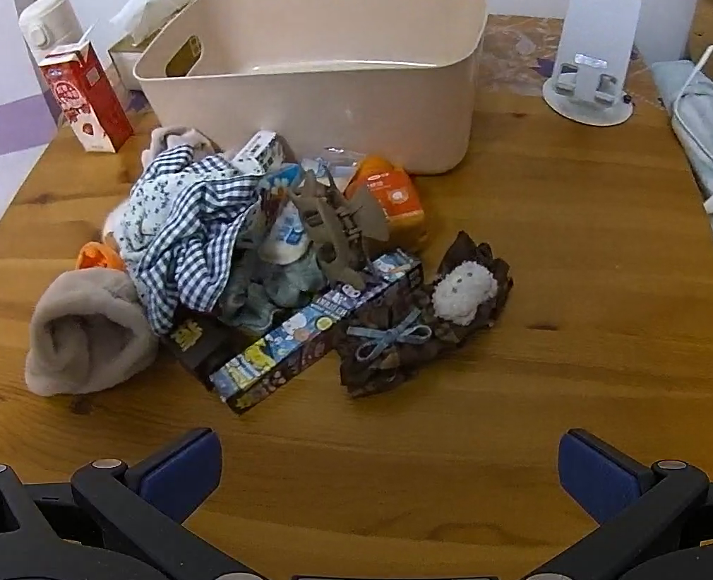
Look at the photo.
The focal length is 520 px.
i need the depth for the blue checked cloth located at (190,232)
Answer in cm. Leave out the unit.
30.9
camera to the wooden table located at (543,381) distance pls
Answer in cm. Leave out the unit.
30.5
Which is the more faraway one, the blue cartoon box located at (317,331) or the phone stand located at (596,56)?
phone stand
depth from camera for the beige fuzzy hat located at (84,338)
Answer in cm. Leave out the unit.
32.6
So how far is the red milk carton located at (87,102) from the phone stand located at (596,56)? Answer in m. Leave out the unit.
0.484
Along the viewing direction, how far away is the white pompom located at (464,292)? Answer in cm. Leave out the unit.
30.6
